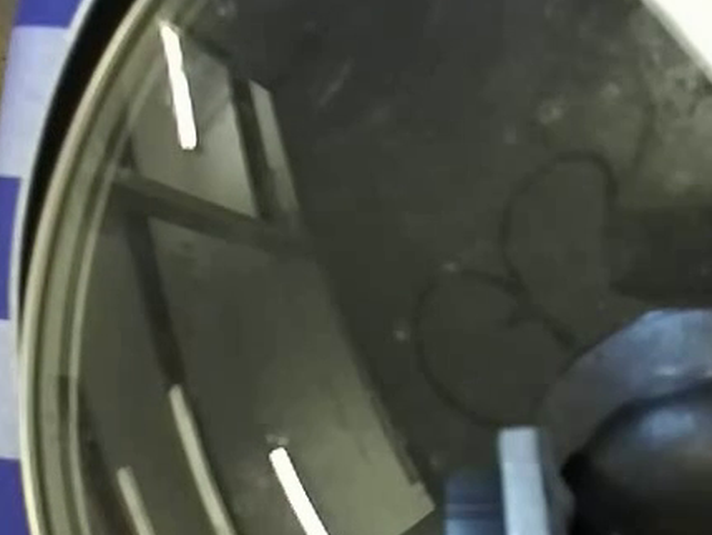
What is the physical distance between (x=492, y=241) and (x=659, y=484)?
0.241 ft

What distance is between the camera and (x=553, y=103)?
0.216 meters

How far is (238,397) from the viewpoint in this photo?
235 millimetres

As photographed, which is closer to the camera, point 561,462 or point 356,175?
point 561,462

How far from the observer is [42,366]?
0.239 meters

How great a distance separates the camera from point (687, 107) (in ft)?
0.689

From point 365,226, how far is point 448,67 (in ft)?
0.106

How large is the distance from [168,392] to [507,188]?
2.99 inches

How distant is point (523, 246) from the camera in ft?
0.717

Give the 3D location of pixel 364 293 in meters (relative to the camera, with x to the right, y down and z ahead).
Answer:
(0.002, 0.005, 0.228)

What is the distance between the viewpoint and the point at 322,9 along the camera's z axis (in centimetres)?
22.4

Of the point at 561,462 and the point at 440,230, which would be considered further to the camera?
the point at 440,230

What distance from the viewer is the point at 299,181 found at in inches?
9.00

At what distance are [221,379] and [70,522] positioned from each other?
40 millimetres

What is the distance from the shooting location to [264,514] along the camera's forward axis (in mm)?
235

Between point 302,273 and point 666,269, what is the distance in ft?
0.220

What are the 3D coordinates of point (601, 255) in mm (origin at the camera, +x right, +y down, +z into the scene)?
(44, -2, 214)

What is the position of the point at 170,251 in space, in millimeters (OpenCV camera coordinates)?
(-34, -3, 235)

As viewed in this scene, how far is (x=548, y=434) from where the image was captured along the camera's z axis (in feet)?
0.530

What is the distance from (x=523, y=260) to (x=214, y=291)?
5.9 centimetres
